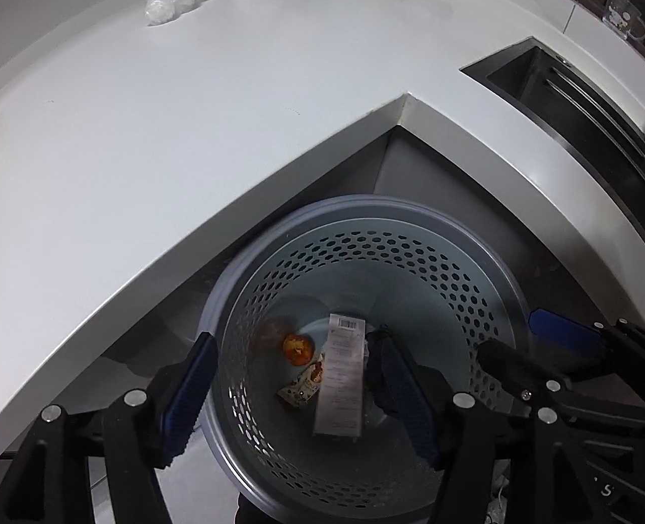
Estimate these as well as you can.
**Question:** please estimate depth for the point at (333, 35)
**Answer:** That's 25.2 cm.

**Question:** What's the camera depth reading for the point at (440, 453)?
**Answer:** It's roughly 6.3 cm from the lens.

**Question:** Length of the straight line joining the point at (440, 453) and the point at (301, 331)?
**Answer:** That's roughly 38.2 cm.

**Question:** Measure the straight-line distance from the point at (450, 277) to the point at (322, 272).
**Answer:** Estimated: 12.8 cm.

